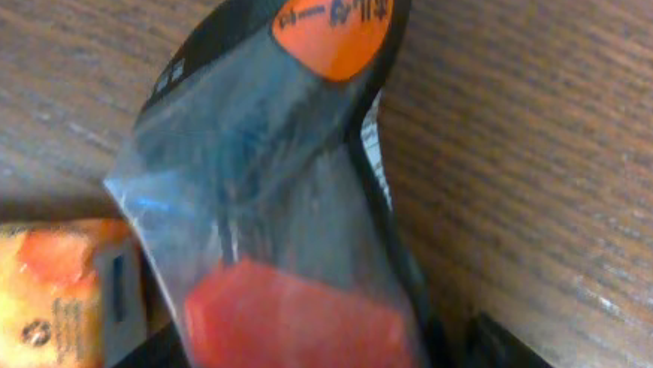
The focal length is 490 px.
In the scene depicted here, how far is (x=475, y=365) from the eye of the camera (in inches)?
3.41

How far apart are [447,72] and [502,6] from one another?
0.02m

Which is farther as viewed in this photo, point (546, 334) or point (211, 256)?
point (546, 334)

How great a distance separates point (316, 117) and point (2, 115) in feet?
0.27

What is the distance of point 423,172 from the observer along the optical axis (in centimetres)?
9.6

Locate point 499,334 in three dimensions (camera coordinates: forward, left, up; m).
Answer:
(0.082, -0.029, -0.025)

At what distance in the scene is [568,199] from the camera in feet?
0.30

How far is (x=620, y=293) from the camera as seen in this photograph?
9.3 cm

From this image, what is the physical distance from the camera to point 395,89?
9.6 cm

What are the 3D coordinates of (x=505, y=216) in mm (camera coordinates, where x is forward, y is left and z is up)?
(95, -35, -6)

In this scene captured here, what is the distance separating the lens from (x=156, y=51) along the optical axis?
0.337 ft

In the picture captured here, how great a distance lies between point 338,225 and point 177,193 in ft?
0.08

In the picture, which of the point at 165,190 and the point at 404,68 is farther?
the point at 404,68

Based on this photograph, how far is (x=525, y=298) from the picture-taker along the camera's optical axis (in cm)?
9.6

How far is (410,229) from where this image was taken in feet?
0.32

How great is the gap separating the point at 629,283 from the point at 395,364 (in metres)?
0.05

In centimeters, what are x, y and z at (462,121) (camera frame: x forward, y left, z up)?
(9.4, -2.7, 1.2)

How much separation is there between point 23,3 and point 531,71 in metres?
0.11

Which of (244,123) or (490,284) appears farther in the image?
(490,284)

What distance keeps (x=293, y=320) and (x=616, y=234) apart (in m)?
0.06

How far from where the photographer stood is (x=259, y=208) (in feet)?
0.23
